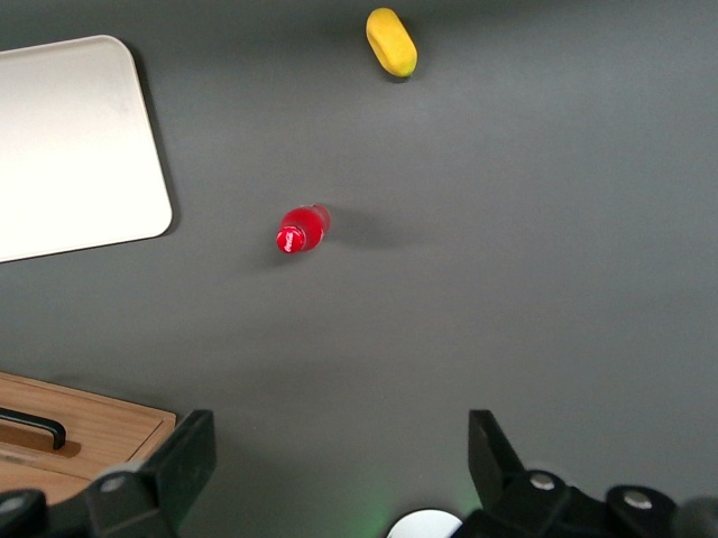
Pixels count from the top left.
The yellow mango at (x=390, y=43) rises 0.05 m from the table.
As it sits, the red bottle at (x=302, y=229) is 0.17 m tall.
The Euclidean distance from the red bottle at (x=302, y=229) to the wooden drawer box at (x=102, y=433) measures 0.42 m.
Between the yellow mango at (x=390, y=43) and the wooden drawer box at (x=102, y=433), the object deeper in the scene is the wooden drawer box.
